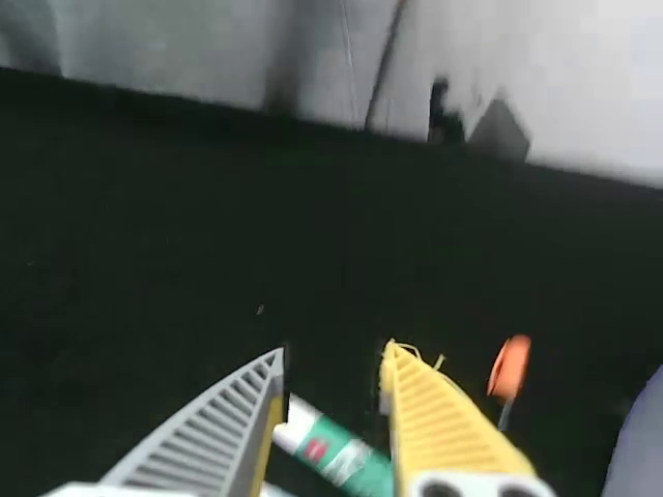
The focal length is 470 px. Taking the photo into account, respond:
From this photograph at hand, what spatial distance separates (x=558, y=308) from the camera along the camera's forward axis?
1.098ft

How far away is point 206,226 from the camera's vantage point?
0.312 metres

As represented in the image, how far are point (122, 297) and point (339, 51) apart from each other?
11.07 inches

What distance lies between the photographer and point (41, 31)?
1.295 ft

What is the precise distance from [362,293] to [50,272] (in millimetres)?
185

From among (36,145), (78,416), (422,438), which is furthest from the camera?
(36,145)

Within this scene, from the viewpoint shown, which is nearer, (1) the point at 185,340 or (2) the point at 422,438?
(2) the point at 422,438

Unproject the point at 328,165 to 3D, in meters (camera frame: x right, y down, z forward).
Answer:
(0.007, -0.064, 0.377)

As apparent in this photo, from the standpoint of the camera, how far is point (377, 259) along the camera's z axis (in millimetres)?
327

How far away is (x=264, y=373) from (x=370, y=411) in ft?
0.522

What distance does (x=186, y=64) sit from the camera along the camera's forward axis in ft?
1.328

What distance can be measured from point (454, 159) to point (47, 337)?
338 millimetres

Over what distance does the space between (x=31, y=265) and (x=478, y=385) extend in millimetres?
269

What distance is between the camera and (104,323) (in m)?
0.256

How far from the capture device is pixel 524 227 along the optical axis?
1.254ft

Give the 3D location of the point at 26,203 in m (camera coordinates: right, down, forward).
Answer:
(-0.181, -0.025, 0.291)

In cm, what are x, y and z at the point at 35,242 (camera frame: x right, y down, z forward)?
(-16.6, -0.1, 27.7)

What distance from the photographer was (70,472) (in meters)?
0.211

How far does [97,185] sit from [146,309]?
0.326ft

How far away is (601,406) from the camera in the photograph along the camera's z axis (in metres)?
0.292

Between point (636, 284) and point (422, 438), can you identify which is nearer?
point (422, 438)

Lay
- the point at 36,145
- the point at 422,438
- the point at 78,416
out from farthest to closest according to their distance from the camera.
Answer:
the point at 36,145 → the point at 78,416 → the point at 422,438

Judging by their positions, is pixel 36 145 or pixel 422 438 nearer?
pixel 422 438
